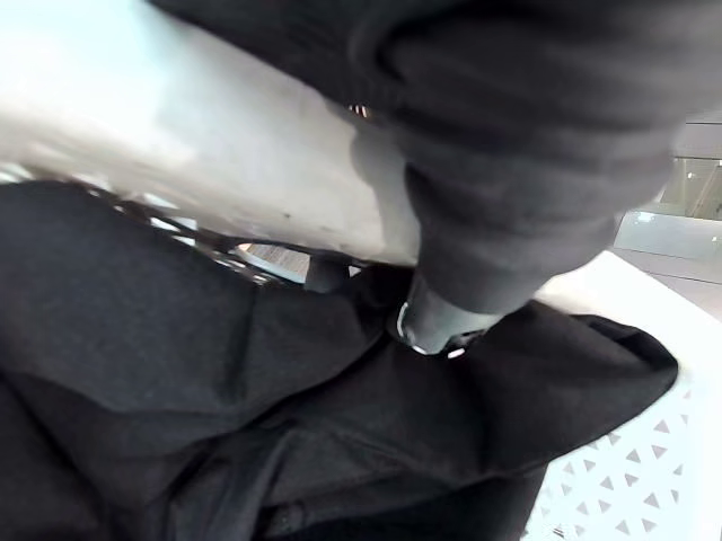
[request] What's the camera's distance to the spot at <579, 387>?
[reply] The depth is 9.7 cm.
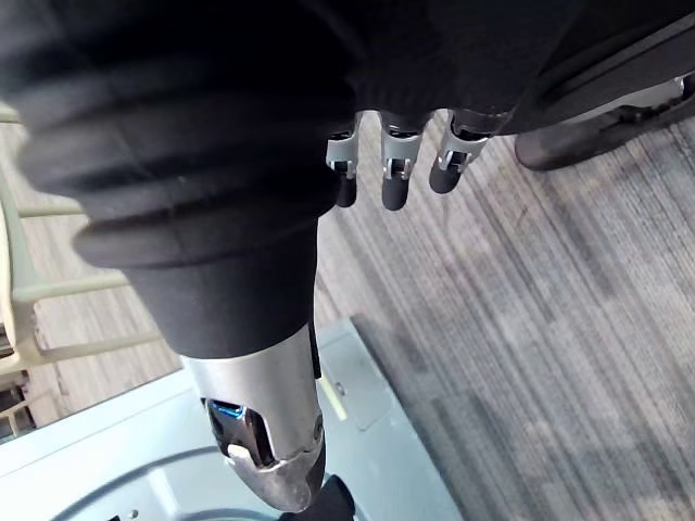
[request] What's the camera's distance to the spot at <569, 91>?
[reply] The depth is 14.7 cm.
